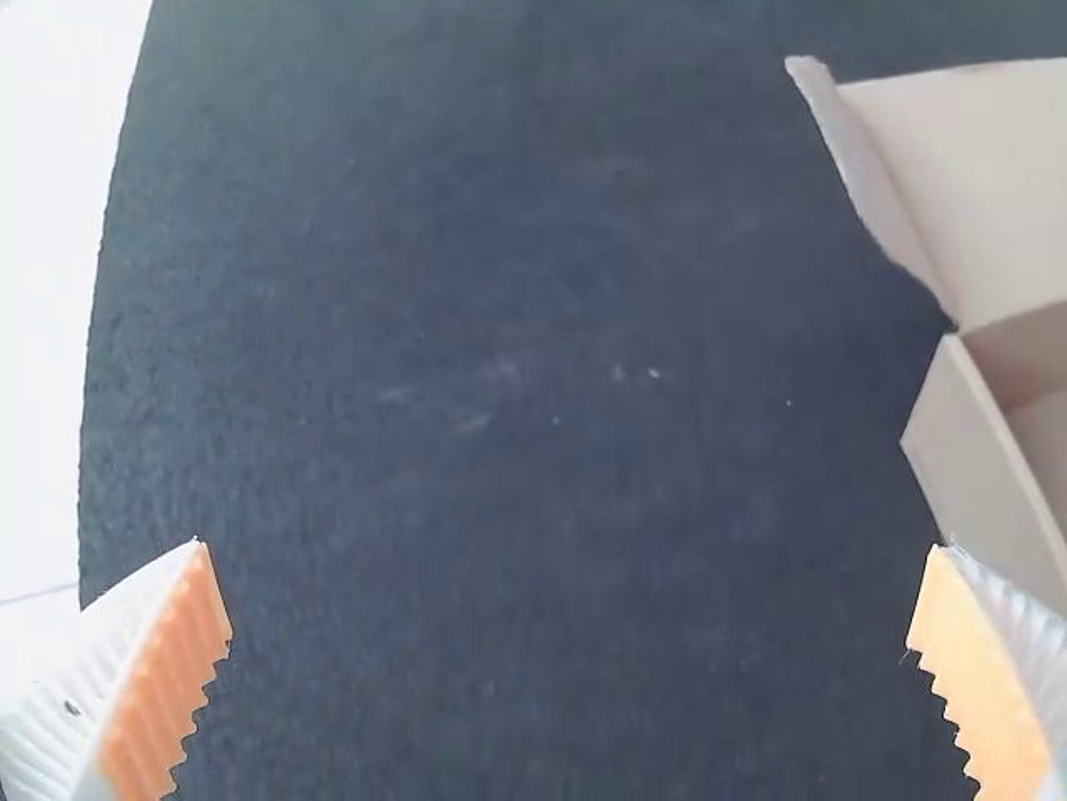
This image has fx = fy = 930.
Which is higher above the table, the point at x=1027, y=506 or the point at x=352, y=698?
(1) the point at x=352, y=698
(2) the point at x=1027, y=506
(2)

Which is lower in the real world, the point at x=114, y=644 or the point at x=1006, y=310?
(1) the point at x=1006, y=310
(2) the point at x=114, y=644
(1)

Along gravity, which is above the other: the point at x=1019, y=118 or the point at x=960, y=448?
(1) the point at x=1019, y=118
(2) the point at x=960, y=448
(1)

